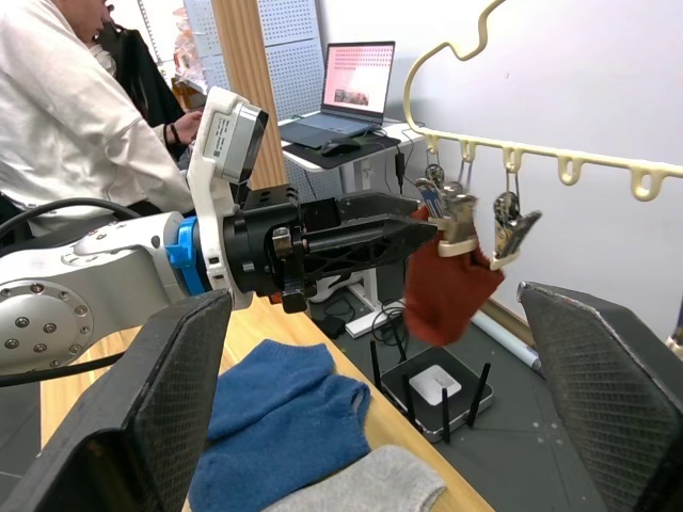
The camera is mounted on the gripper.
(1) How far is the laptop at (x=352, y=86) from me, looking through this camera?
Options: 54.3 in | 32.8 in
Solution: 54.3 in
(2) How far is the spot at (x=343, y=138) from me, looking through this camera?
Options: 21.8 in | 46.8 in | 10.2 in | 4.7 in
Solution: 46.8 in
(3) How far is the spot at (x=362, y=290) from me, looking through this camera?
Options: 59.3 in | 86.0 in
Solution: 59.3 in
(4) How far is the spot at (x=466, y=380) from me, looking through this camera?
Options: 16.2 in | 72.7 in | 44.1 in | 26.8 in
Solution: 44.1 in
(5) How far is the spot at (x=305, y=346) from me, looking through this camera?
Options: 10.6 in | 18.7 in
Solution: 18.7 in
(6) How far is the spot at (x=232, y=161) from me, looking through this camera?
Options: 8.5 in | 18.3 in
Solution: 8.5 in
